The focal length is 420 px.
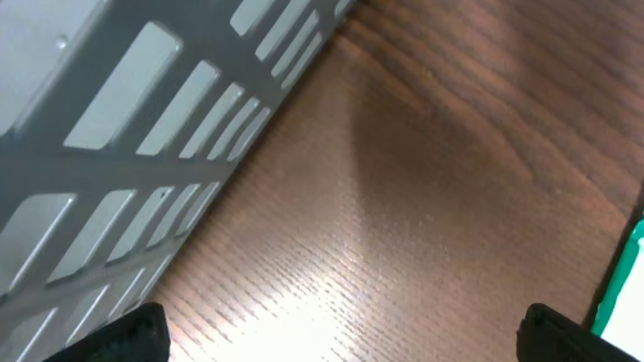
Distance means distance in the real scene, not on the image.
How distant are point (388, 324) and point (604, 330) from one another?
0.319 ft

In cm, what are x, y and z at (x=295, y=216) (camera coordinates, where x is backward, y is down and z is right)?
(-21.8, 1.8, -1.4)

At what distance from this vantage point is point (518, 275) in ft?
0.650

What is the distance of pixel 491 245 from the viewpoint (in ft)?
0.660

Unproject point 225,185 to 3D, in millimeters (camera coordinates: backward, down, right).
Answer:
(-225, 2, -51)

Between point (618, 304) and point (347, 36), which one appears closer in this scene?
point (618, 304)

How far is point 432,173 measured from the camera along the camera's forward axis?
0.208 m

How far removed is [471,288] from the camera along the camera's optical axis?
0.202m

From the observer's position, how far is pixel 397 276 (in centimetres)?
20.8

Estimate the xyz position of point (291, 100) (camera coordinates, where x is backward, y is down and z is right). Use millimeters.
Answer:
(-222, -43, -16)

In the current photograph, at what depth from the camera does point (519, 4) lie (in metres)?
0.206

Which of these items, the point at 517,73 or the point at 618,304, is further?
the point at 517,73

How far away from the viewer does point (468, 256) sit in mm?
203

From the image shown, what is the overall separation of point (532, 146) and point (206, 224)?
172 millimetres

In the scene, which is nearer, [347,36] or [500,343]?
[500,343]

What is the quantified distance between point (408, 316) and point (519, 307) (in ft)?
0.177

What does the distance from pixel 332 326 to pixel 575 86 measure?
170mm

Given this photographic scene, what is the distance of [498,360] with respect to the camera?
0.648 feet

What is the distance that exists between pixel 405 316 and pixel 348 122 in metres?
0.102

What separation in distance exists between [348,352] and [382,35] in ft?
0.537

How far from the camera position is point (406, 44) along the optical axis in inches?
8.43
